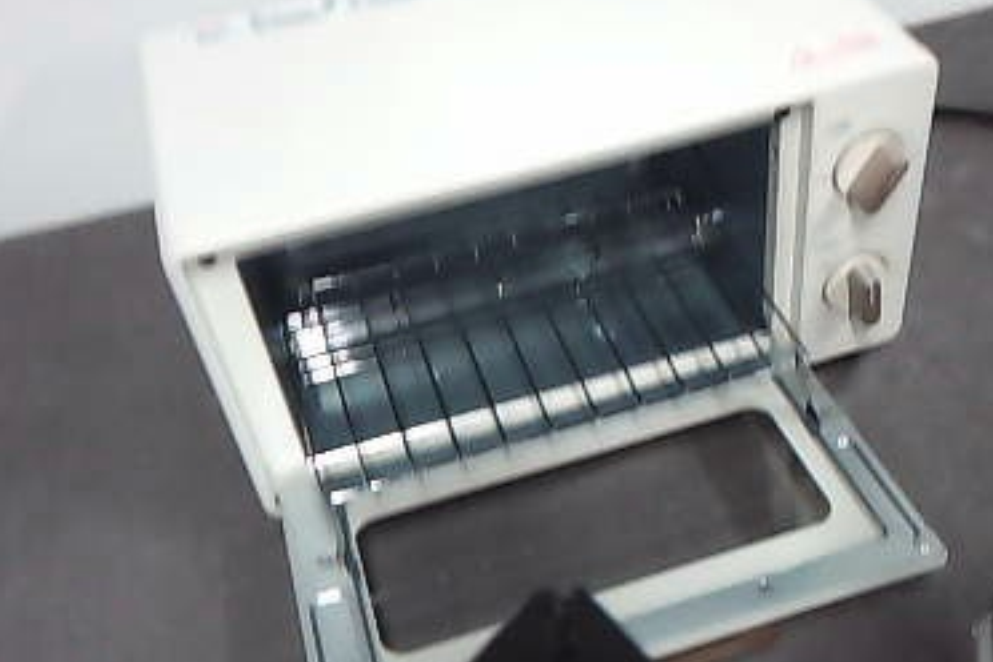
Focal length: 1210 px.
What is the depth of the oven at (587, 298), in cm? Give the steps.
Actual size ≈ 35.7 cm
Endpoints: (222, 410), (922, 197)
Size in pixels = √((922 − 222)² + (410 − 197)²) = 732 px
Depth = focal length × actual size ÷ size in pixels = 1210 × 35.7 ÷ 732 = 59.0 cm
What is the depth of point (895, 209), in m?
0.610
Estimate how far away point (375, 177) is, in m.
0.534
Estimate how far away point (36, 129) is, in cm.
84.2
